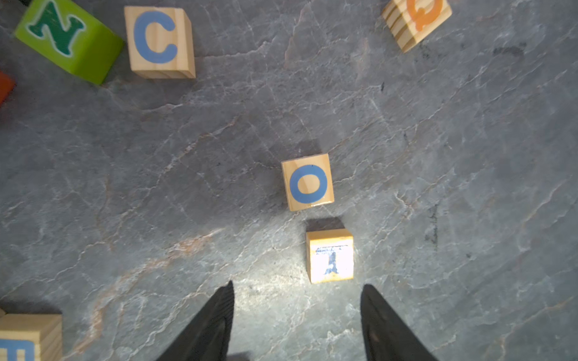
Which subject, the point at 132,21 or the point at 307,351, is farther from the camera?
the point at 307,351

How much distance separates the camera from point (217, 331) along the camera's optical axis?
0.08 m

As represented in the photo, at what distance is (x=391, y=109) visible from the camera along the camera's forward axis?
0.15 metres

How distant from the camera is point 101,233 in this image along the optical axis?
0.13 m

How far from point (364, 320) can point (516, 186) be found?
6.93 inches

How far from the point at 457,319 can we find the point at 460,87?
175 millimetres

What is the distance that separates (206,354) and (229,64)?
0.14 m

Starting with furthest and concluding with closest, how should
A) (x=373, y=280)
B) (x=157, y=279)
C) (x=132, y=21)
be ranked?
(x=373, y=280)
(x=157, y=279)
(x=132, y=21)

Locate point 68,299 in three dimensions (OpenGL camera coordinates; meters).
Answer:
(-0.141, -0.071, -0.137)

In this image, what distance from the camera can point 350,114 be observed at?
5.69 inches

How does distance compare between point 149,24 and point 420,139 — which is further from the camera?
point 420,139

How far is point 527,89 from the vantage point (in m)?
0.16

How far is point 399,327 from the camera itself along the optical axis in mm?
69

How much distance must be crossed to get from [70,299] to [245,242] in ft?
0.38

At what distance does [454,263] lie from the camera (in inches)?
6.66

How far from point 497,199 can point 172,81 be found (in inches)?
9.89

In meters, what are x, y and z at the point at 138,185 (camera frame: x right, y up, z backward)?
(-0.094, -0.003, -0.133)

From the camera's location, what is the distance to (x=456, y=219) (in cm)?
16.4

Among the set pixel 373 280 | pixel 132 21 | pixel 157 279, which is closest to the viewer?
pixel 132 21

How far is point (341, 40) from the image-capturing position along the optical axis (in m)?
0.14

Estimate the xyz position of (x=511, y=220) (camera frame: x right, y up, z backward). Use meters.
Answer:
(0.183, -0.030, -0.171)

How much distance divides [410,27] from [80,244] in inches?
9.51
